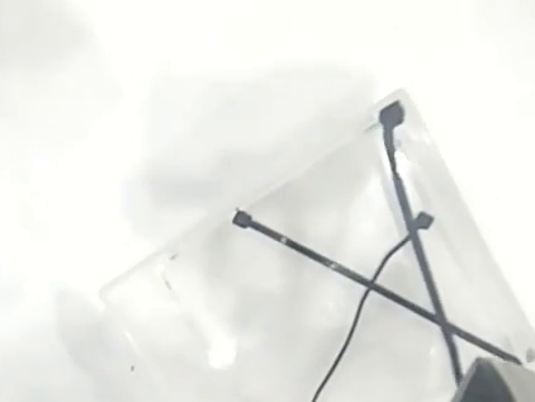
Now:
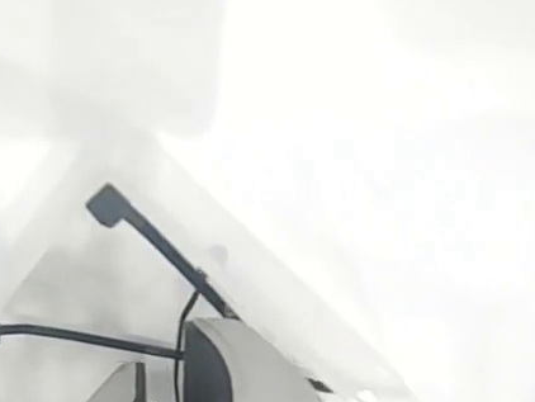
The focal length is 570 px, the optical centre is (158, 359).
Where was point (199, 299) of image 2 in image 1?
[405, 248]
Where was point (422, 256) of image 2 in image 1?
out of view
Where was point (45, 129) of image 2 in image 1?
[328, 118]
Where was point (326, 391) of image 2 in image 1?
[486, 354]
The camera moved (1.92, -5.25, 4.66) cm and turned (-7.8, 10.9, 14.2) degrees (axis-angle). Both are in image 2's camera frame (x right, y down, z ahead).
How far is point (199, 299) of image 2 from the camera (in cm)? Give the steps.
Match in image 1: (405, 248)
Lens distortion: small
Corrected for the turn = (405, 248) rotated by (7.8, -10.9, -14.2) degrees = (250, 130)
Disparity in y = 130 - 299 = -169 px
Pixels from centre = 130 - 359 = -229 px
Depth = (focal length · move down - pixels from centre · move ahead) / disparity = (570 · (-5.25) - (-229) · 4.66) / (-169) = (-2992.5 - (-1067.14)) / (-169) = -1925.36 / (-169) = 11.4 cm
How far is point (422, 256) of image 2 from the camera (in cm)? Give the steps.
Match in image 1: out of view, so can't triangulate
Depth by eye ≈ 11.6 cm
